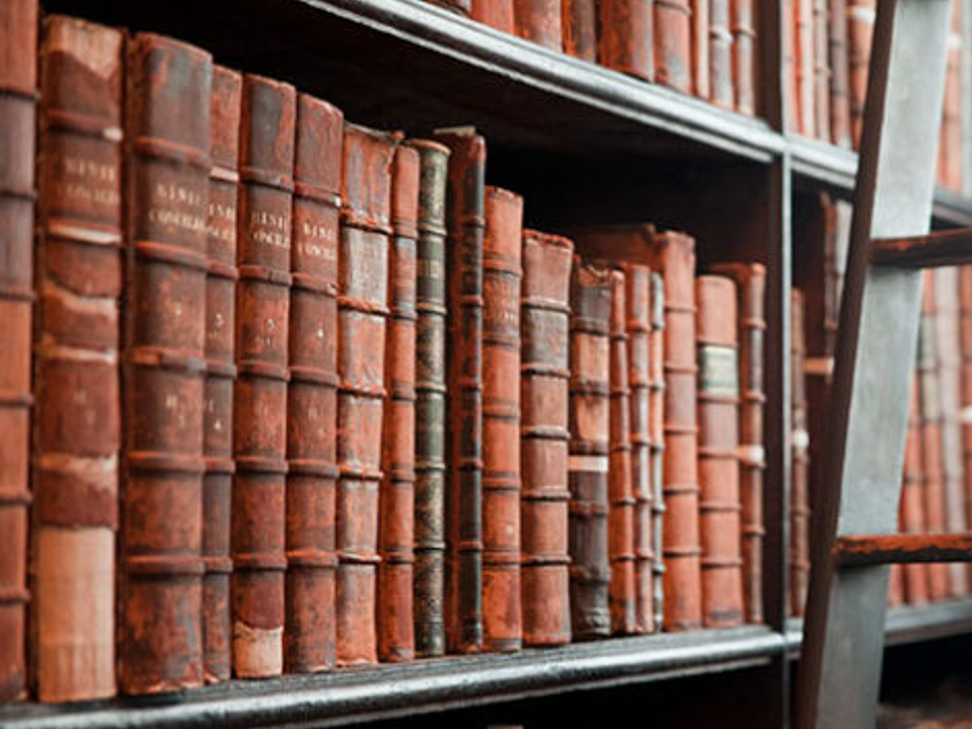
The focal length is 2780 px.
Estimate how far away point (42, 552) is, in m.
1.55
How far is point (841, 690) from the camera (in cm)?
198.8
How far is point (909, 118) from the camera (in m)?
2.07
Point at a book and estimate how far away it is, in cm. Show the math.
Position in the image: (75, 363)
Endpoints: (75, 23), (75, 697)
Span in pixels = 697 - 23 = 674 px
Real span: about 38.0 cm
Distance from the camera = focal length * real span / span in pixels = 2780 * 38.0 / 674 = 156.7 cm
